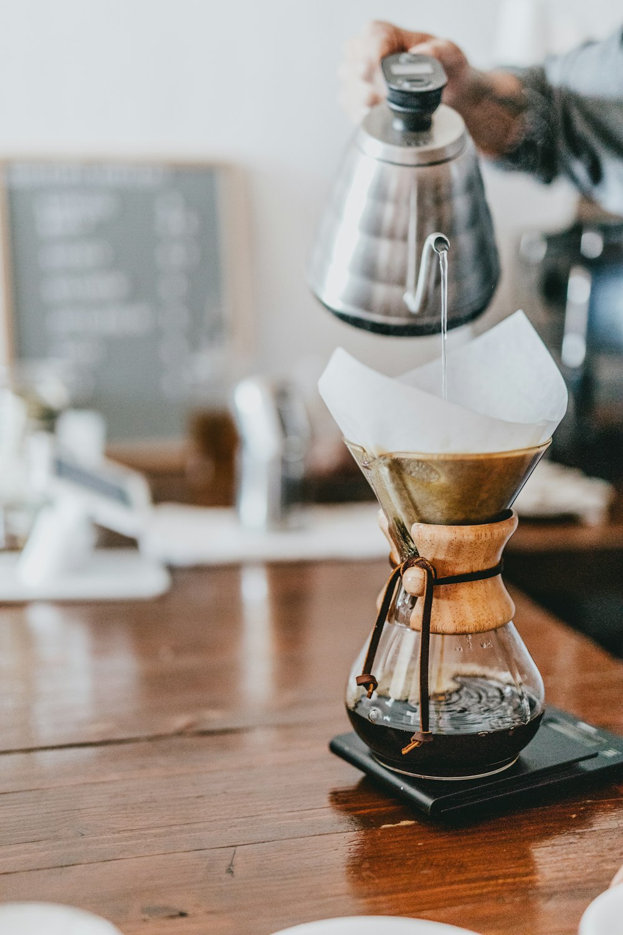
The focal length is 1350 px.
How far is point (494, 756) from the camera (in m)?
0.856
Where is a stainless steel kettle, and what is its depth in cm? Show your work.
Pixel: (407, 212)
Opposite edges: (396, 333), (421, 55)
Size in the image = √((421 - 396)² + (333 - 55)²) = 279 px
Physical size ≈ 21.0 cm
Depth = focal length × physical size / size in the image = 1350 × 21.0 / 279 = 101.6 cm
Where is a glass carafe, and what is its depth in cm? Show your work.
Pixel: (453, 628)
Opposite edges: (445, 776), (450, 456)
Size in the image = √((450 - 445)² + (776 - 456)²) = 320 px
Physical size ≈ 20.4 cm
Depth = focal length × physical size / size in the image = 1350 × 20.4 / 320 = 86.1 cm
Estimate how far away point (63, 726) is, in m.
1.015
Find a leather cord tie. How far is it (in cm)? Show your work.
Pixel: (423, 639)
Opposite edges: (402, 752), (430, 565)
Size in the image = √((430 - 402)² + (752 - 565)²) = 189 px
Physical size ≈ 11.9 cm
Depth = focal length × physical size / size in the image = 1350 × 11.9 / 189 = 85.0 cm
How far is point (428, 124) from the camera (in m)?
0.998
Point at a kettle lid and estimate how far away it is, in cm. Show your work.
Pixel: (412, 115)
Opposite edges: (410, 164), (415, 54)
Size in the image = √((415 - 410)² + (164 - 54)²) = 110 px
Physical size ≈ 8.2 cm
Depth = focal length × physical size / size in the image = 1350 × 8.2 / 110 = 100.6 cm
